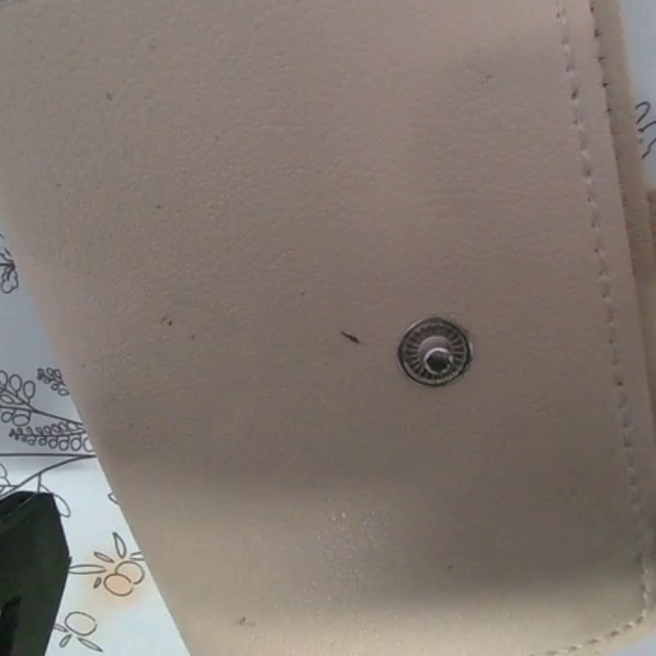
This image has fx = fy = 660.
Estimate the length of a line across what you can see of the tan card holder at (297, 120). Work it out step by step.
Physical size ≈ 7.2 cm
Edge pixels: (77, 400), (640, 175)
Size in pixels = √((640 − 77)² + (400 − 175)²) = 606 px
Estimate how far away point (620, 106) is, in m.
0.070
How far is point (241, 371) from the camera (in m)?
0.078
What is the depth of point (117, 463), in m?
0.083
